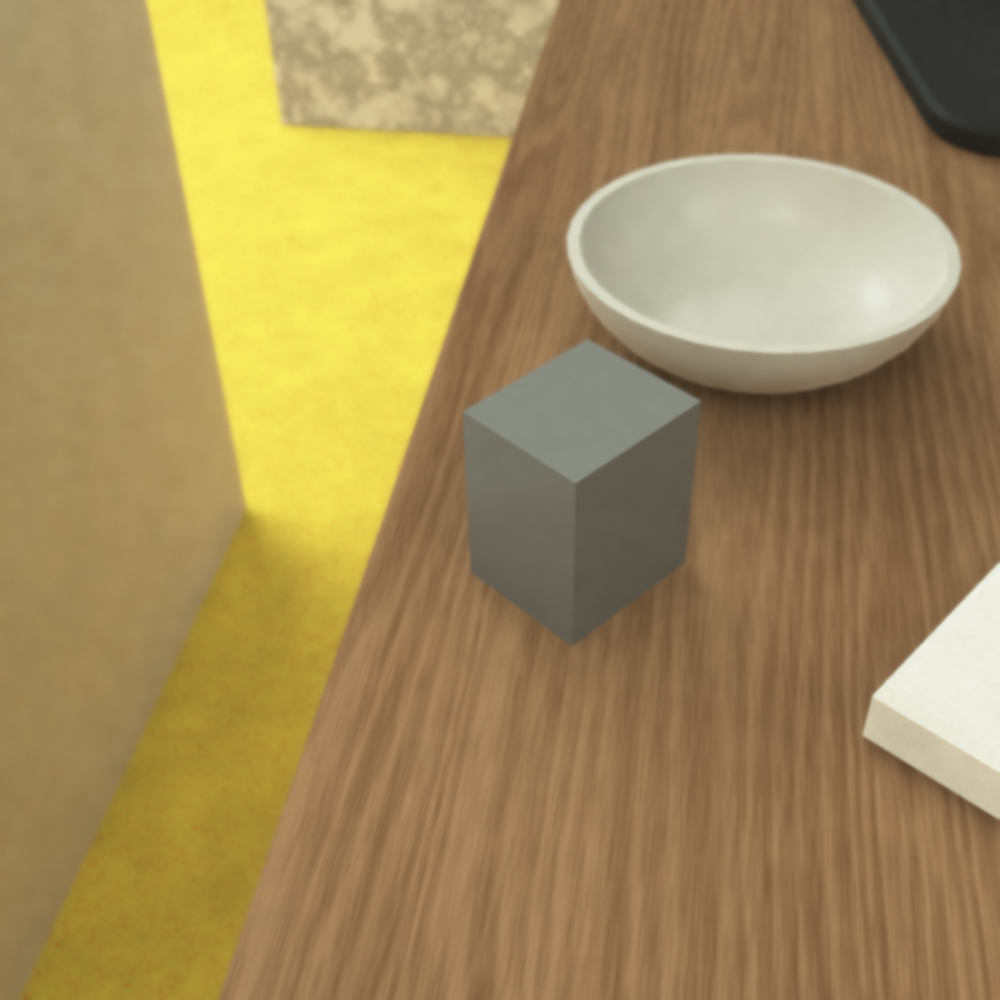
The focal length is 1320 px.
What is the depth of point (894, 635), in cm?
26.6
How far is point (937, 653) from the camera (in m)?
0.24
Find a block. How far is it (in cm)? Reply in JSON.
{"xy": [579, 487], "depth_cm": 23.9}
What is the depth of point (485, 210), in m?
1.69
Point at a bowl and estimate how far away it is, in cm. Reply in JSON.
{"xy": [761, 269], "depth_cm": 36.4}
